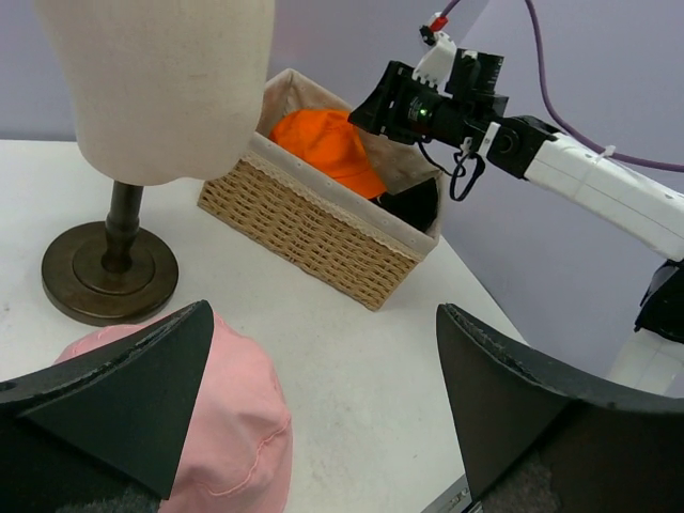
Along the camera's viewing axis, point (x=258, y=18) is 28.5 cm out.
Of point (x=528, y=63) and point (x=33, y=328), the more remote from the camera is point (x=528, y=63).
The distance from the camera to point (x=109, y=82) is 29.0 cm.
A string stretched from point (x=528, y=63) to point (x=33, y=328) would measure 94.0 cm.
The picture puts point (x=52, y=401) at a depth of 6.7 cm.
Weighing point (x=96, y=382) against point (x=149, y=316) for camera distance, the nearer is point (x=96, y=382).
As the crow flies, point (x=149, y=316) to point (x=52, y=401) is 50.4 cm.
